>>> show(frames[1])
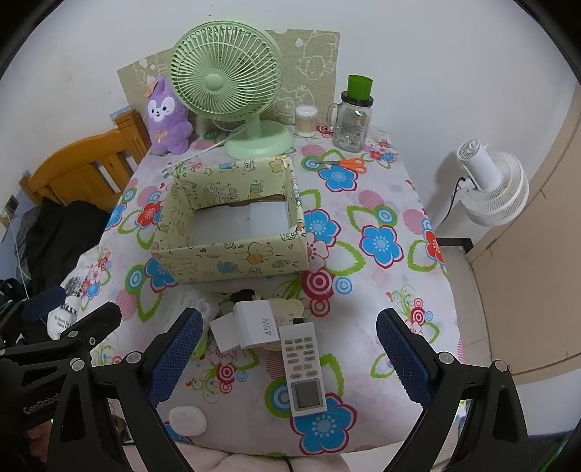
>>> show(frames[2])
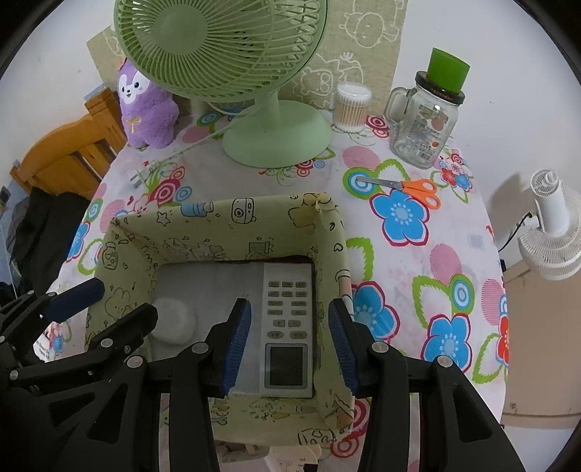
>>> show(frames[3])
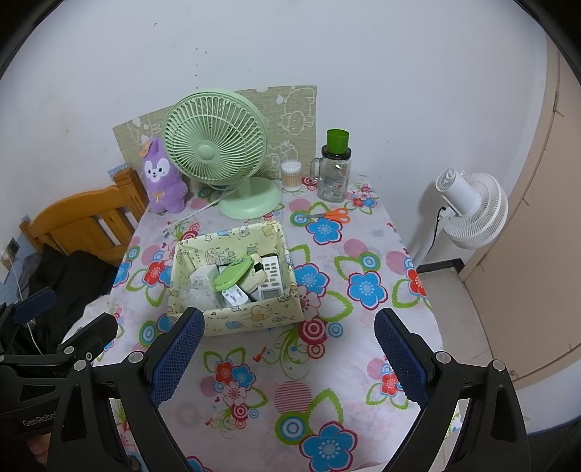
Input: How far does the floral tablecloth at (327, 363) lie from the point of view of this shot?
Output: 32.0 cm.
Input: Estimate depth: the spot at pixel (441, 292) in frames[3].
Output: 113.9 cm.
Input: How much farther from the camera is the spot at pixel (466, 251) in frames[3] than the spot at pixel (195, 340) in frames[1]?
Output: 97.0 cm.
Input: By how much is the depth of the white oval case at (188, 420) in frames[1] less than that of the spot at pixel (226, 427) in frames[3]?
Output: 4.7 cm.
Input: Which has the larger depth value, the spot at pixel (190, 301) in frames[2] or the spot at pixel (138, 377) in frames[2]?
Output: The spot at pixel (190, 301) in frames[2].
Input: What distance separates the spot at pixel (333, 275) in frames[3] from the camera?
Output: 42.7 cm.
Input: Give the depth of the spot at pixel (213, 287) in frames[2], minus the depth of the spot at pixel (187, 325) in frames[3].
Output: 12.3 cm.
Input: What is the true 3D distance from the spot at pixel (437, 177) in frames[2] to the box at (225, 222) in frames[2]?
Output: 32.0 cm.
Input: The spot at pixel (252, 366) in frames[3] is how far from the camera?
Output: 32.2 cm.
